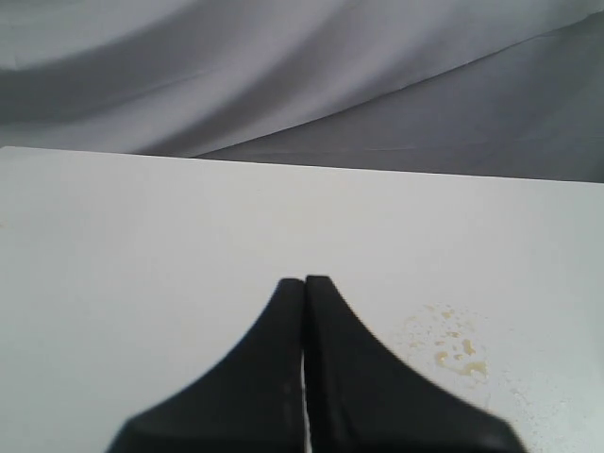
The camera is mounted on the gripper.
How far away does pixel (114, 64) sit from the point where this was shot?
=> Approx. 106.3 cm
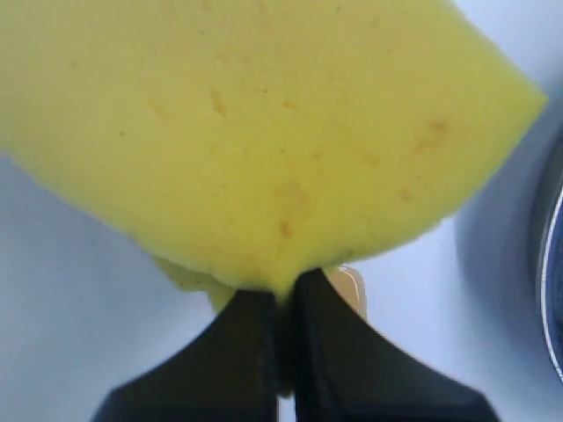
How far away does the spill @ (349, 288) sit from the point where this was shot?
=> Approx. 22.2 cm
